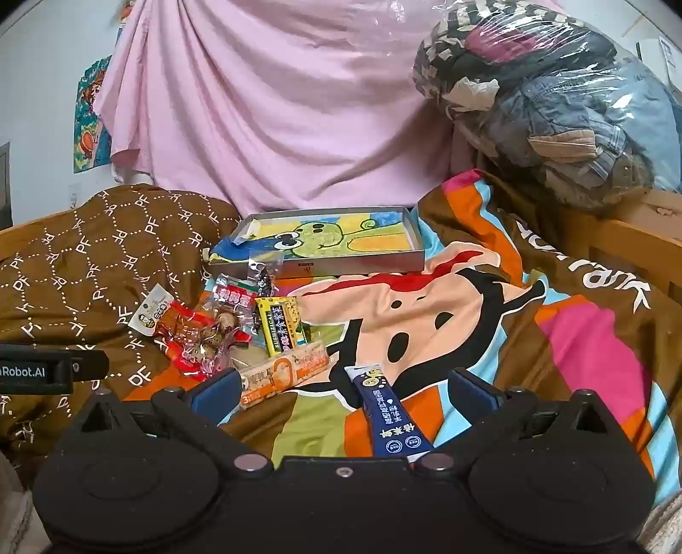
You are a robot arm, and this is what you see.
Operator: farther from camera: the box at pixel <341, 266> or the surface at <245, 163>? Tell me briefly.
Robot: The surface at <245, 163>.
Operator: farther from camera: the bed at pixel <554, 341> or the surface at <267, 85>? Tell me briefly.
Robot: The surface at <267, 85>.
Operator: farther from camera: the surface at <548, 212> or the surface at <530, 134>? Tell me briefly.
Robot: The surface at <548, 212>.
Operator: farther from camera: the surface at <95, 310> or the surface at <415, 209>? Tell me briefly.
Robot: The surface at <415, 209>.
Operator: How far from the camera would you say the surface at <611, 345> is? Answer in mm. Tell me briefly.
Robot: About 208 millimeters from the camera.
